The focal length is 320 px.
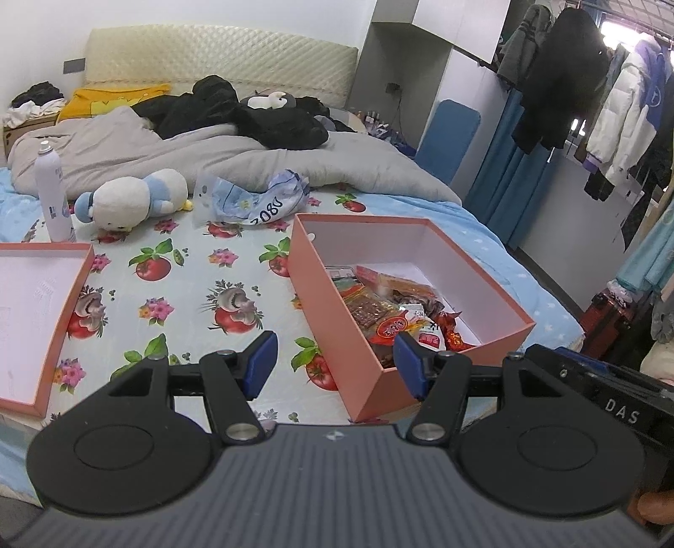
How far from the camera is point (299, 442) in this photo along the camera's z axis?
0.186ft

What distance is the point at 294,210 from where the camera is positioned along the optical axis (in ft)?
2.451

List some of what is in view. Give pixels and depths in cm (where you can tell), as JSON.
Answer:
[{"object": "red suitcase", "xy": [606, 321]}, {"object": "crumpled blue-white bag", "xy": [257, 200], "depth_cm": 69.4}, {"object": "plush toy", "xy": [131, 198], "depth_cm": 50.7}, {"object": "white spray bottle", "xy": [53, 185]}, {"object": "open salmon-pink box", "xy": [337, 303], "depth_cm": 39.1}, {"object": "box lid", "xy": [37, 311]}]

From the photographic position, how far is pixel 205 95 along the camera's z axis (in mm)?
1028

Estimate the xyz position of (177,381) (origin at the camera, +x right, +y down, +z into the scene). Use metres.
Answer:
(-0.049, 0.036, 0.084)

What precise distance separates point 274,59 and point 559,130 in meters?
1.698

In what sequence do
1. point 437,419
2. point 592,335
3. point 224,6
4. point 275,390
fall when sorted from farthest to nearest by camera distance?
1. point 224,6
2. point 592,335
3. point 275,390
4. point 437,419

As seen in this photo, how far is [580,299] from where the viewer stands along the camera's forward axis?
5.972 ft

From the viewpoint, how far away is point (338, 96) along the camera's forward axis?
1974 millimetres

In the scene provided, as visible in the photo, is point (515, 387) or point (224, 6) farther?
point (224, 6)

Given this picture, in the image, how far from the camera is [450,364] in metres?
0.093

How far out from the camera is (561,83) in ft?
3.175

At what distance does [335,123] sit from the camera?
153.6cm

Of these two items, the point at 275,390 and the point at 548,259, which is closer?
the point at 275,390

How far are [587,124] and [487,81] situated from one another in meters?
0.925

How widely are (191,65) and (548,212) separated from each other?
268.8 centimetres

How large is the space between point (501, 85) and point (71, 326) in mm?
2680

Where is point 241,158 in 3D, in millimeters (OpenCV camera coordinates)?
(-257, -286, 788)
